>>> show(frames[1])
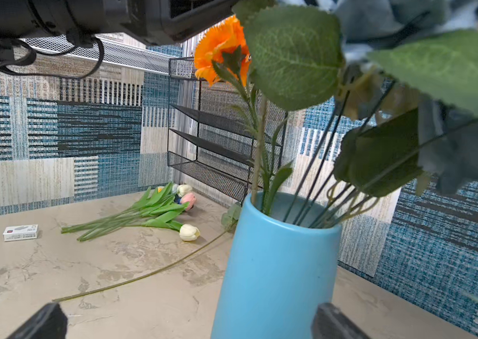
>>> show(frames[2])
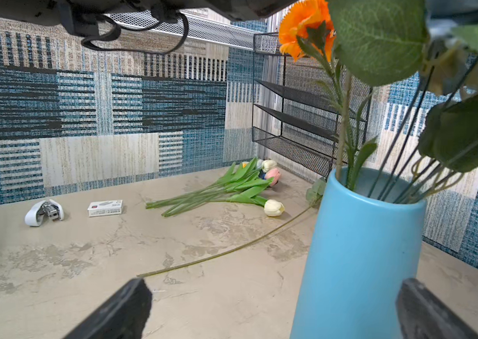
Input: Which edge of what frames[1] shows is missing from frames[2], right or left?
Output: right
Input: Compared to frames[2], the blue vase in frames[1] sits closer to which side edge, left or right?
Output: left
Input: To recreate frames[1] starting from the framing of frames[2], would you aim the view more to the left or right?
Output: right
